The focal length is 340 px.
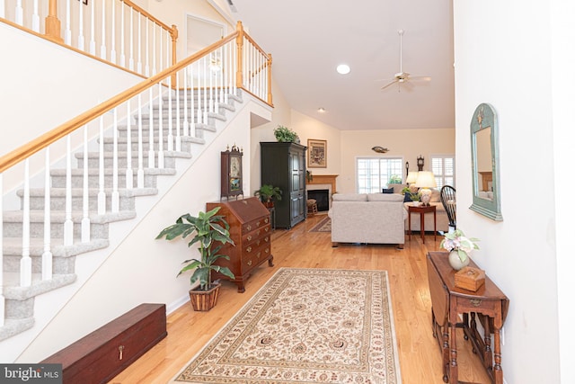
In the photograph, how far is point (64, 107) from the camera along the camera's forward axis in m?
3.05

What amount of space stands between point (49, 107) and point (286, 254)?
11.5ft

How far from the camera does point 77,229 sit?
7.51ft

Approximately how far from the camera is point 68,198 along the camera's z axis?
6.60 feet

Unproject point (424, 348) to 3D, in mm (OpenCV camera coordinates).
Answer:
(957, 1091, 2357)

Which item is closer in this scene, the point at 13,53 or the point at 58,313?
the point at 58,313

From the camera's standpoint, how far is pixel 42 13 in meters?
3.35

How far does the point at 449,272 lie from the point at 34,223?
2818 mm

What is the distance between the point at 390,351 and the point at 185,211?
2.13m

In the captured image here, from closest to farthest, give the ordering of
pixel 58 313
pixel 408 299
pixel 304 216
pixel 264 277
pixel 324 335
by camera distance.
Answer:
pixel 58 313 < pixel 324 335 < pixel 408 299 < pixel 264 277 < pixel 304 216

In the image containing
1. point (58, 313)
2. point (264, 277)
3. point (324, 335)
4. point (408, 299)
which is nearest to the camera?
point (58, 313)

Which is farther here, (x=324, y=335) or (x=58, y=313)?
(x=324, y=335)

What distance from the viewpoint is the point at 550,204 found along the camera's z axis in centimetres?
133

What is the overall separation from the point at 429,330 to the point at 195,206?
2.37 meters

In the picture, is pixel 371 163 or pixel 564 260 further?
pixel 371 163

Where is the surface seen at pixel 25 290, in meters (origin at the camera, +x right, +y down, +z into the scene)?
(-1.34, 0.50, 1.72)

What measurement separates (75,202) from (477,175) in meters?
2.98

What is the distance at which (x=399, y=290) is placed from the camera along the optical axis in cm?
357

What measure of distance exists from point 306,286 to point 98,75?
3.13 metres

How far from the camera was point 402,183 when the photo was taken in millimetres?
10703

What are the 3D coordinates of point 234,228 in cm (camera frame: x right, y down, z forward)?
(-55, 38, 353)

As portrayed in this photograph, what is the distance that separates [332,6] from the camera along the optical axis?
562 cm

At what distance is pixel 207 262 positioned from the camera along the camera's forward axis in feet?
10.4
